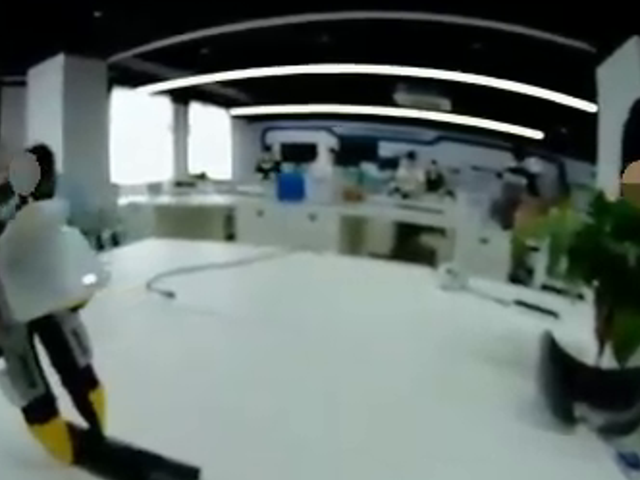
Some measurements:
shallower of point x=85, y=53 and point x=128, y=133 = point x=85, y=53
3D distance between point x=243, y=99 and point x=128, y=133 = 1.70m
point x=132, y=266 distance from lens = 0.92m
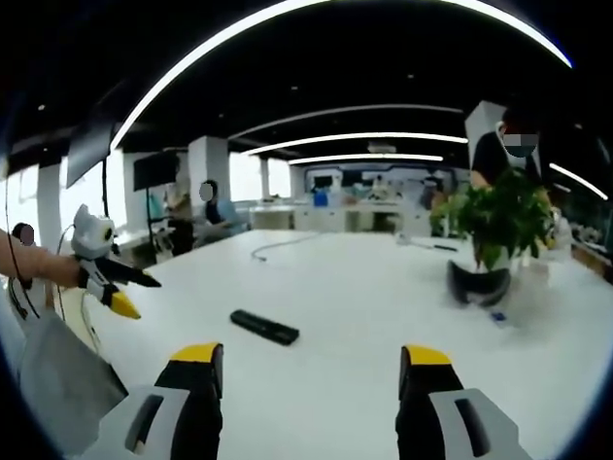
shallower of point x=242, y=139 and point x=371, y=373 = point x=371, y=373
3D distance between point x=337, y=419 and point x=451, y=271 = 0.39m
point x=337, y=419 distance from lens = 0.15m
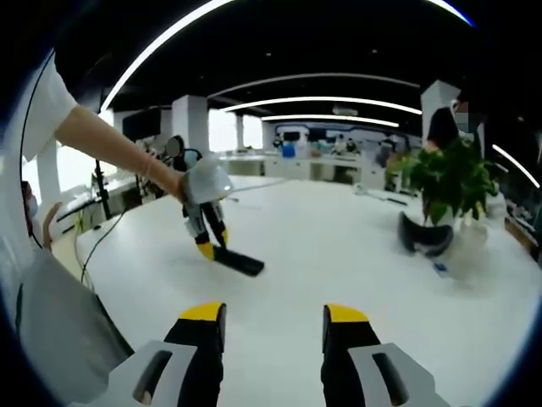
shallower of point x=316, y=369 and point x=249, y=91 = point x=316, y=369
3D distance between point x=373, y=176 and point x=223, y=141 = 4.01m
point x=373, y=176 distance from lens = 2.26m
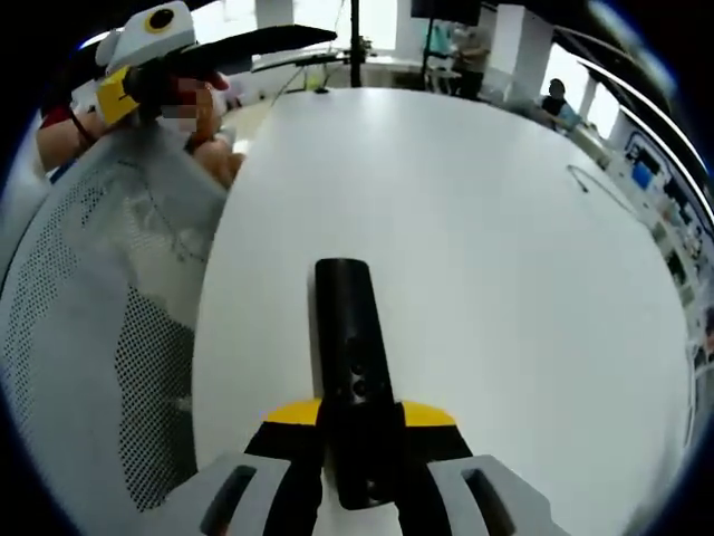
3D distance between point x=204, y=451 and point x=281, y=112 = 0.55m
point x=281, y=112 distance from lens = 0.37m
